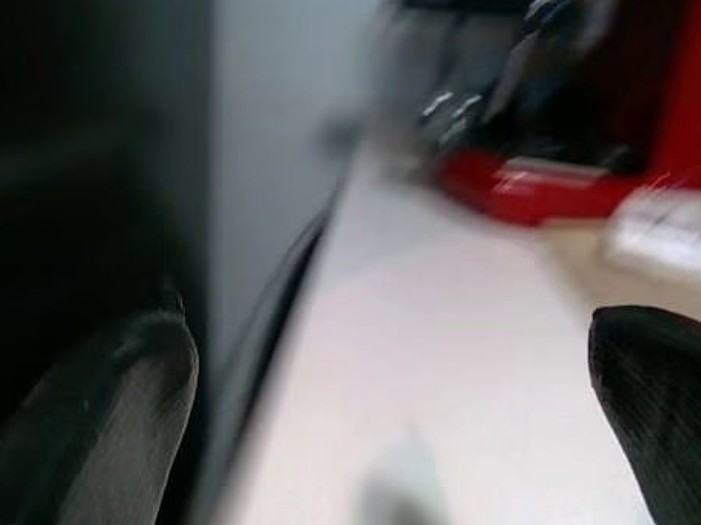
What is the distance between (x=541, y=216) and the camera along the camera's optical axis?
42.8cm

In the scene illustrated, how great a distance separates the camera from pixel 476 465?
0.615ft

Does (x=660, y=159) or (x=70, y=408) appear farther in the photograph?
(x=660, y=159)

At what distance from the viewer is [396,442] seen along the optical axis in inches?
7.62

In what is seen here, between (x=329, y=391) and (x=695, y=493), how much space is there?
0.151 meters

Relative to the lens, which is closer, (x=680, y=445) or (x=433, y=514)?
(x=680, y=445)

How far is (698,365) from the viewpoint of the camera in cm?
7.4

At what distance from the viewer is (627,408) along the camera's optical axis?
0.091 m

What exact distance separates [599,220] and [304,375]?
28.4cm

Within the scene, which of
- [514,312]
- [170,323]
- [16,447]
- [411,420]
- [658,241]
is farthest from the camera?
[658,241]

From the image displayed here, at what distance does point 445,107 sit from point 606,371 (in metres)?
0.384

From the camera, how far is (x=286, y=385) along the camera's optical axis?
21.6 centimetres

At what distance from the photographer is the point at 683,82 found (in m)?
0.405

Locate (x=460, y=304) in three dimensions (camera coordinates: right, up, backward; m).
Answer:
(0.053, -0.021, -0.303)

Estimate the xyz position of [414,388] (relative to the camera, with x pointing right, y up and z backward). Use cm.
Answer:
(2.3, -4.5, -22.4)

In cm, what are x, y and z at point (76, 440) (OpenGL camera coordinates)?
(-2.8, -1.8, -6.2)

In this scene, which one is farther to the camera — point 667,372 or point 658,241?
point 658,241

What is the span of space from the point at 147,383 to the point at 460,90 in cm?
42.1

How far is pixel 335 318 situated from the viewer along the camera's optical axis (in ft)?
0.891

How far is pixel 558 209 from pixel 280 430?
29.9 centimetres

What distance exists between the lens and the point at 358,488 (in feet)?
0.564

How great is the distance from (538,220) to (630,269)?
0.073 m

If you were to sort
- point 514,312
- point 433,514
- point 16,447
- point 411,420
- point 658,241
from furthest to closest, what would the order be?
point 658,241, point 514,312, point 411,420, point 433,514, point 16,447
